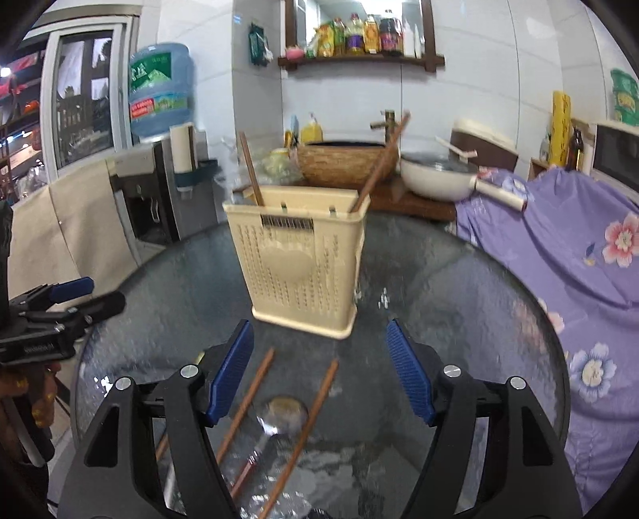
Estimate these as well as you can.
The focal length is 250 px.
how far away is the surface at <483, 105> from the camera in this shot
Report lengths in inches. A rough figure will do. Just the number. 30
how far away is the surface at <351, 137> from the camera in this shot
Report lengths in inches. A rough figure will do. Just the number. 42
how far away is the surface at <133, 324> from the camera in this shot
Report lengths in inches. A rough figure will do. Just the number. 12
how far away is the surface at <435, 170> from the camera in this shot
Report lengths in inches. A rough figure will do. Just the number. 25
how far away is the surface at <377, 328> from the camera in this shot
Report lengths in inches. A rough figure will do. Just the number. 12
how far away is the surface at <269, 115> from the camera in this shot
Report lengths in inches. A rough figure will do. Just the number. 40
